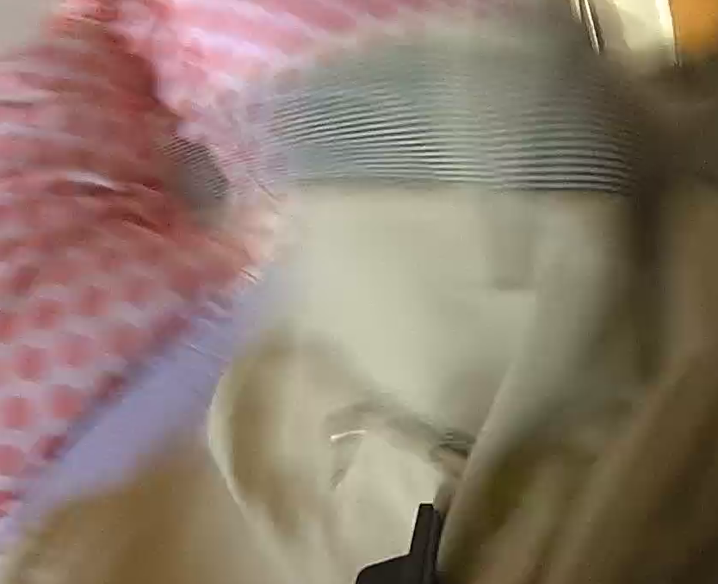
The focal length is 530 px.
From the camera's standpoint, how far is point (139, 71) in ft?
1.680

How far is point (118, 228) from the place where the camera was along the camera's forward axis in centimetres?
46.0

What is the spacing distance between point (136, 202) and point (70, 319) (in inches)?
5.64

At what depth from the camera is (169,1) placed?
1.640 ft

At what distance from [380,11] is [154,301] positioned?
34.5 centimetres

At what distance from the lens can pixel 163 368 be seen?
1.270 ft

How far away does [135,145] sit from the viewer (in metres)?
0.506

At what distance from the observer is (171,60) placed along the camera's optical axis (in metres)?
0.528

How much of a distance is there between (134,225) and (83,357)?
135 millimetres

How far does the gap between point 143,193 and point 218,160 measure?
98 mm

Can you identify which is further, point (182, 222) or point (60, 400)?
point (182, 222)

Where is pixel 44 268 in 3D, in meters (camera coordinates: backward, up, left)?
(-0.414, 0.035, 0.285)

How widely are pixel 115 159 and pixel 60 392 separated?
0.234m

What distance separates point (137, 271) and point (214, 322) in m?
0.095

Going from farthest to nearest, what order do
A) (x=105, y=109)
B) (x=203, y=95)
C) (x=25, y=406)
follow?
1. (x=203, y=95)
2. (x=105, y=109)
3. (x=25, y=406)

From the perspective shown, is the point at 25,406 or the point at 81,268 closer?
the point at 25,406

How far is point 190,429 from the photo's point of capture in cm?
28.9

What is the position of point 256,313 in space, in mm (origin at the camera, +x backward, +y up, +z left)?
(-392, -14, 77)

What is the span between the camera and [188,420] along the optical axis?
0.298 m

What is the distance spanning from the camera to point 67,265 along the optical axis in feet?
1.385

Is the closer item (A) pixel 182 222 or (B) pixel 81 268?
(B) pixel 81 268

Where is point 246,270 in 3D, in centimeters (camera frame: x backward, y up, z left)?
(-48.0, 2.2, 10.4)

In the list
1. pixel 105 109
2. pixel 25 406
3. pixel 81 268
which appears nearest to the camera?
pixel 25 406
